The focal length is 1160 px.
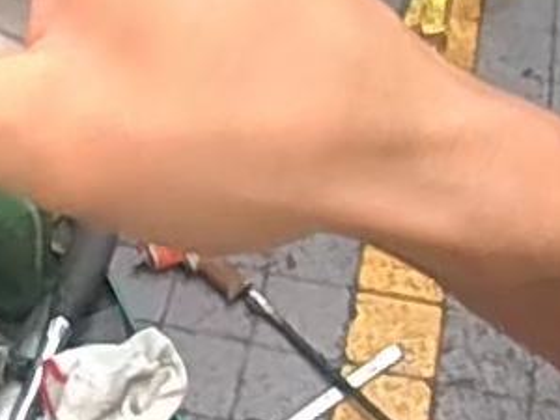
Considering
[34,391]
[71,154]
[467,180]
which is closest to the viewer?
[71,154]

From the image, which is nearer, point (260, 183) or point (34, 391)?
point (260, 183)

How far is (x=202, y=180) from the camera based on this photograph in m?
0.209

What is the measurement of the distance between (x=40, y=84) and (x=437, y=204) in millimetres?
80

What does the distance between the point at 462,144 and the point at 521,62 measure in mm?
2224

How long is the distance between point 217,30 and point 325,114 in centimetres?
2.6

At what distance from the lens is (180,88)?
204 mm

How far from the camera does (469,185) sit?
0.230 meters

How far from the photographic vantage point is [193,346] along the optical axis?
1851mm

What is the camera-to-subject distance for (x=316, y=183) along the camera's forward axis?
21.7 cm

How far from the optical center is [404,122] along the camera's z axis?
22.4 centimetres

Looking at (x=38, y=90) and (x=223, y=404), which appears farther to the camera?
(x=223, y=404)

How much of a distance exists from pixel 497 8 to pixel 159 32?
2426 mm

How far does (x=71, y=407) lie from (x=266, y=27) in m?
0.582

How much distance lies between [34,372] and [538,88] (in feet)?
5.531

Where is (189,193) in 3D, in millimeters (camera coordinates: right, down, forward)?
(-16, -3, 210)

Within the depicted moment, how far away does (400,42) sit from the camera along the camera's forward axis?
22.8cm

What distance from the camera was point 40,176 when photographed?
204 millimetres

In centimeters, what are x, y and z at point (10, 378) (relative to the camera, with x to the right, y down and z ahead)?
(-18.9, 11.8, 79.8)

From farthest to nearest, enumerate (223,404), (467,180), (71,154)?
1. (223,404)
2. (467,180)
3. (71,154)

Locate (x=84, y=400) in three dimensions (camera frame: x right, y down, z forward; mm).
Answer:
(-128, 125, 751)

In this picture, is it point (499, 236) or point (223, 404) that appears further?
point (223, 404)

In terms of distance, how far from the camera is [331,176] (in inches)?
8.60
